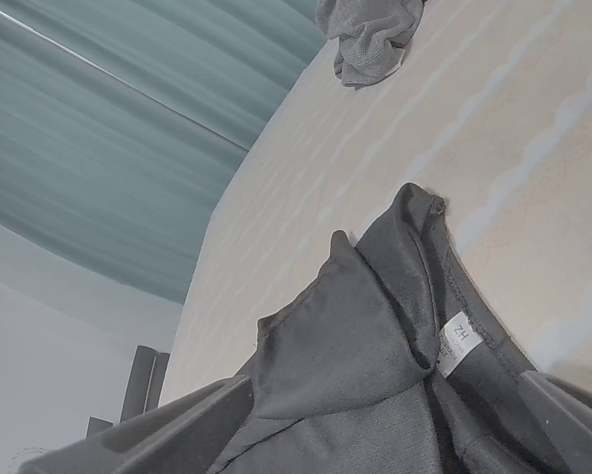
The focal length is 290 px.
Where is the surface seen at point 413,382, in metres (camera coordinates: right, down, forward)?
(0.050, 0.067, 0.117)

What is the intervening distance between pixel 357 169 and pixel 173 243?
215.2cm

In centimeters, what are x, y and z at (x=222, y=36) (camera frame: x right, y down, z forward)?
(-42.2, -99.0, 133.3)

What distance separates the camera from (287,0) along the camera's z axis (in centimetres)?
121.5

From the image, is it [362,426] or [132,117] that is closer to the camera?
[362,426]

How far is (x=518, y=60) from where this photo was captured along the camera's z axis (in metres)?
0.143

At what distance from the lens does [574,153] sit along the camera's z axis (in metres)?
0.093

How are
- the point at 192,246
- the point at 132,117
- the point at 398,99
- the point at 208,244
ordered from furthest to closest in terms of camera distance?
the point at 192,246, the point at 132,117, the point at 208,244, the point at 398,99

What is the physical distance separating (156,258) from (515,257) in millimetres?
2493

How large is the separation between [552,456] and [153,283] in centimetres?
276.3

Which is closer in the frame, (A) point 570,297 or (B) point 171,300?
(A) point 570,297

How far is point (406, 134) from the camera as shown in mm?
230

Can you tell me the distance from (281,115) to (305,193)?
2.521ft

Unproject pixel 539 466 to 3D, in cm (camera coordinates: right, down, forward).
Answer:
(7.4, 7.9, 5.9)

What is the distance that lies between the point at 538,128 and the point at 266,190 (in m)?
0.536

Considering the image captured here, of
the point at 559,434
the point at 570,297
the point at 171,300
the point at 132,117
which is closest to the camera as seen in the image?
the point at 559,434

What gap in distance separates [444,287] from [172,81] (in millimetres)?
1758

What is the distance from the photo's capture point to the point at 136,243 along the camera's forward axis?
2195 millimetres

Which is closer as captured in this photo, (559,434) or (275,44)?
(559,434)

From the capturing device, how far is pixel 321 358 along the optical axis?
191 millimetres

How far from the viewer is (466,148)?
6.30 inches

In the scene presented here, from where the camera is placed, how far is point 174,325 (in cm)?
248.7

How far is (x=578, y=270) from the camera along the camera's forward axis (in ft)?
0.257
